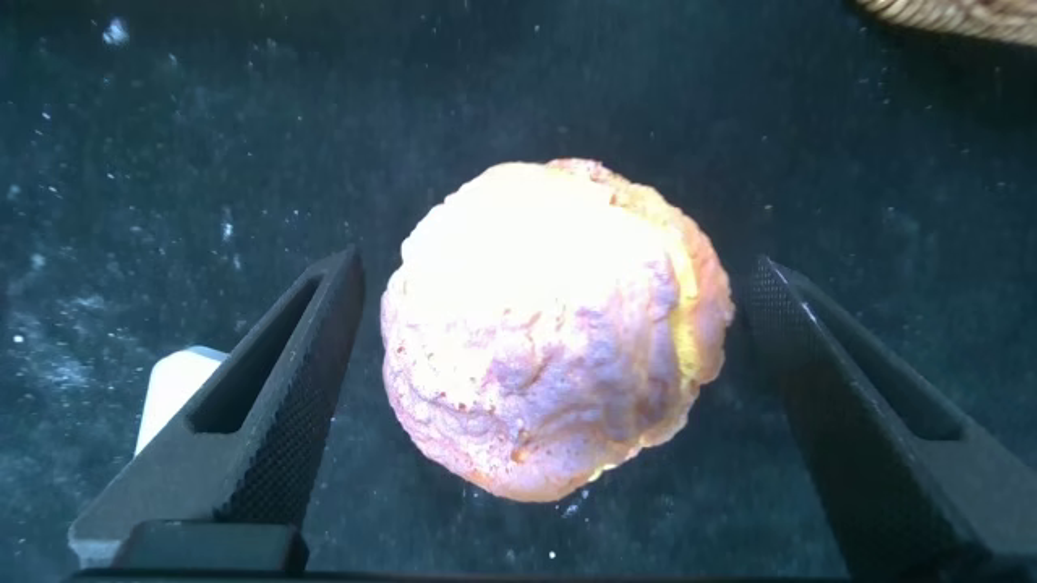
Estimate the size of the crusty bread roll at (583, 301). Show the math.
Real size ~ 7.2 cm
Endpoints: (392, 405), (704, 236)
Apparent size = sqrt((704 - 392)**2 + (405 - 236)**2) = 355 px
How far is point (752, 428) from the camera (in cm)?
14.8
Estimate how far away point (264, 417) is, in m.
0.081
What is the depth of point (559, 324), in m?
0.087
